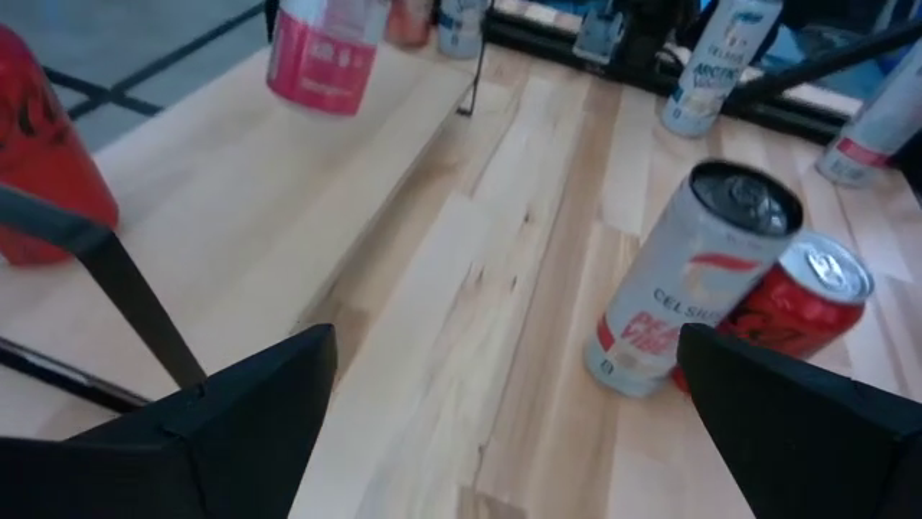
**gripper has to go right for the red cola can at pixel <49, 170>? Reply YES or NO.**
NO

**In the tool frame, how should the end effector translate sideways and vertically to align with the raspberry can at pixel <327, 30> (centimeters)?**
To center the raspberry can at pixel <327, 30> on the tool axis, the gripper moves 9.6 cm left and 9.3 cm up.

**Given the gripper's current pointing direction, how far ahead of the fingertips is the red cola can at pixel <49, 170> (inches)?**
The along-axis distance from the fingertips to the red cola can at pixel <49, 170> works out to 5.2 in.

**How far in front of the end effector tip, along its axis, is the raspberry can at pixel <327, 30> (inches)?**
Only counting the approach direction, the raspberry can at pixel <327, 30> is forward of the fingertip plane by 8.8 in.

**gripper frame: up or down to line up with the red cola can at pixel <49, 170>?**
To aim directly at the red cola can at pixel <49, 170>, the end effector must shift, in its own frame, up.

